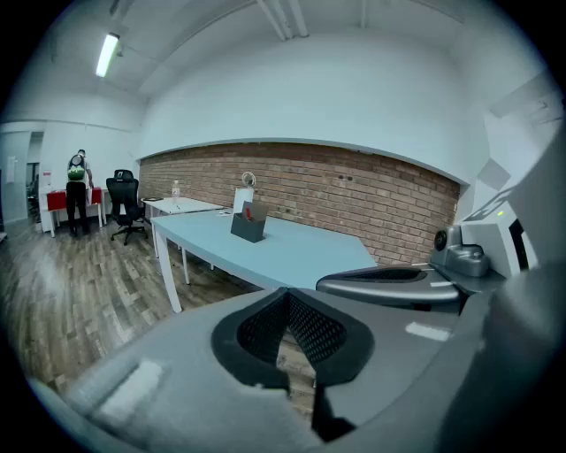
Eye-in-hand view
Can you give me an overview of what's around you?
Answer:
I'm in a room with a wood-look floor, white walls and a long strip of exposed brick. A long table with a few items on it stands against the brick, with a black office chair further back. At the far left, a person stands facing away by a table with some red on it.
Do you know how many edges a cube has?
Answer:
A cube has 12 edges.
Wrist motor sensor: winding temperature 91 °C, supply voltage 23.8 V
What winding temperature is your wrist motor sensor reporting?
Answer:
My wrist motor's winding temperature is reading 91 °C.
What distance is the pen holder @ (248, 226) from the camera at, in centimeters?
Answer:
56.2 cm
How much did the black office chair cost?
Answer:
I can't tell what the chair cost from a photo.
